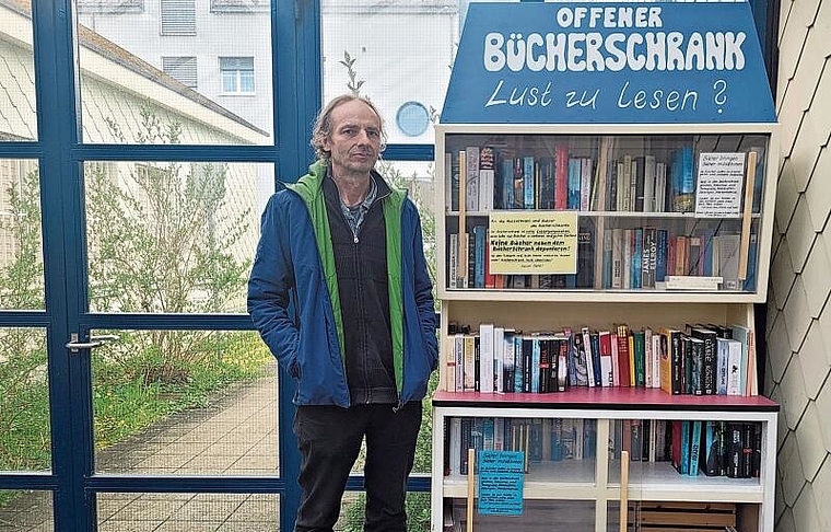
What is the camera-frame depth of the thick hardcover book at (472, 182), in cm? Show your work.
Edges: (472, 146), (472, 211)
Physical size across the view ≈ 21.3 cm
Size in the image = 211 - 146 = 65 px
Focal length ≈ 720 px
Distance from the camera = focal length × physical size / size in the image = 720 × 21.3 / 65 = 235.9 cm
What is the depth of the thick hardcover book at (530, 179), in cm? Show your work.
Edges: (529, 156), (528, 208)
Physical size across the view ≈ 17.4 cm
Size in the image = √((529 - 528)² + (208 - 156)²) = 52 px
Distance from the camera = focal length × physical size / size in the image = 720 × 17.4 / 52 = 240.9 cm
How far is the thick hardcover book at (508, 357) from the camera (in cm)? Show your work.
Edges: (509, 330), (508, 392)
Physical size across the view ≈ 20.6 cm
Size in the image = √((509 - 508)² + (392 - 330)²) = 62 px
Distance from the camera = focal length × physical size / size in the image = 720 × 20.6 / 62 = 239.2 cm
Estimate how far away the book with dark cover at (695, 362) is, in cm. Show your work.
Edges: (696, 338), (698, 395)
Physical size across the view ≈ 18.6 cm
Size in the image = √((698 - 696)² + (395 - 338)²) = 57 px
Distance from the camera = focal length × physical size / size in the image = 720 × 18.6 / 57 = 234.9 cm
